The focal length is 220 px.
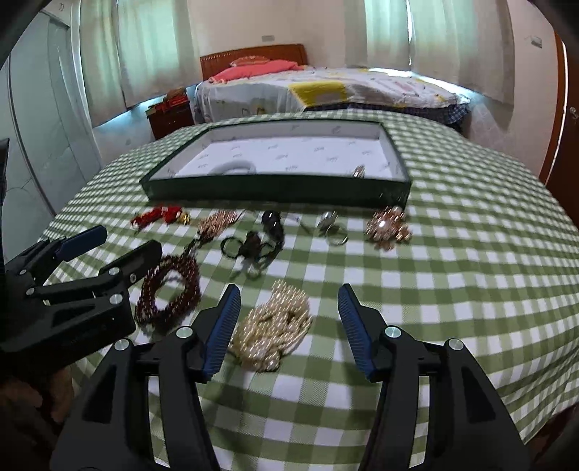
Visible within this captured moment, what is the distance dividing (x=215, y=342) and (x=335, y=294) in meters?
0.09

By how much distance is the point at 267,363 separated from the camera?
10.9 centimetres

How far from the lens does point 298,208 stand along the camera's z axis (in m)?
0.22

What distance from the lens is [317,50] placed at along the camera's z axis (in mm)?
2040

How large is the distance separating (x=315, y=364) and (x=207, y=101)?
78.90 inches

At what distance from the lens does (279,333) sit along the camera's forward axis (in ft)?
0.41

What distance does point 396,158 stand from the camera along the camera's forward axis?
0.757 ft

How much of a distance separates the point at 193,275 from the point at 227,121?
0.52m

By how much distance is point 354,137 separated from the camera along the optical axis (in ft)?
1.14

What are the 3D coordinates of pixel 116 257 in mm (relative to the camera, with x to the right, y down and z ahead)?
(-196, 26, 196)

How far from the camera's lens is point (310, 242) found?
186 mm

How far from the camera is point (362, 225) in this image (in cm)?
19.4

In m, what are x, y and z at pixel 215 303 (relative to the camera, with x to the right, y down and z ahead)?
(-0.053, 0.050, 0.150)

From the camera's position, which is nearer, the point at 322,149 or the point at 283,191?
the point at 283,191

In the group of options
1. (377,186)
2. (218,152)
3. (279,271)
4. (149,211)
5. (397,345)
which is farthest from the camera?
(218,152)

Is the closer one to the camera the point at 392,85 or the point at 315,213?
the point at 315,213

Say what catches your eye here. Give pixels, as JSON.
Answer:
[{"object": "pale bead necklace", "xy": [273, 332]}]

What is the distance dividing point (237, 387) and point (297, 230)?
0.14m
